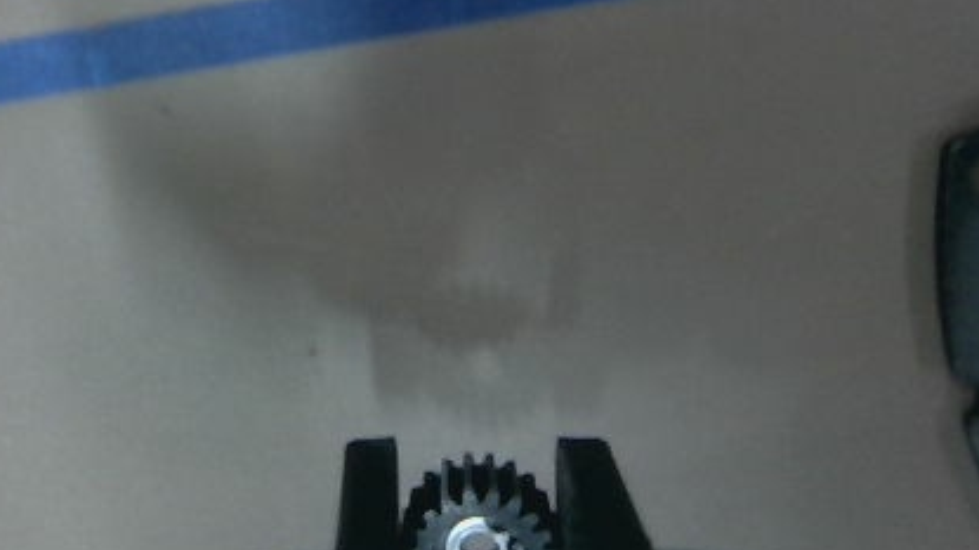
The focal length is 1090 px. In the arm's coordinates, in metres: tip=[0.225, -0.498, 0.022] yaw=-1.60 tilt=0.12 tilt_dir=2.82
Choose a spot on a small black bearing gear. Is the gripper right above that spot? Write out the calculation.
Small black bearing gear: at (482, 548)
Going straight down, the gripper lands at: (475, 507)
Offset right in the picture ≈ 0.001 m
Offset up in the picture ≈ -0.003 m
Picture right, in the arm's axes = (cos(yaw), sin(yaw)) = (cos(-1.60), sin(-1.60)) = (-0.029, -1.000)
Picture up, in the arm's axes = (-sin(yaw), cos(yaw)) = (1.000, -0.029)
Move = offset right × picture right + offset up × picture up = 0.001 × (-0.029, -1.000) + (-0.003) × (1.000, -0.029) = (-0.003, -0.001) m
New position = tip + move = (0.225, -0.498) + (-0.003, -0.001) = (0.222, -0.499) m
Distance to move = √((-0.003)² + (-0.001)²) = 0.003 m
Lined up (within 0.02 m)? 0.003 < 0.02, so yes
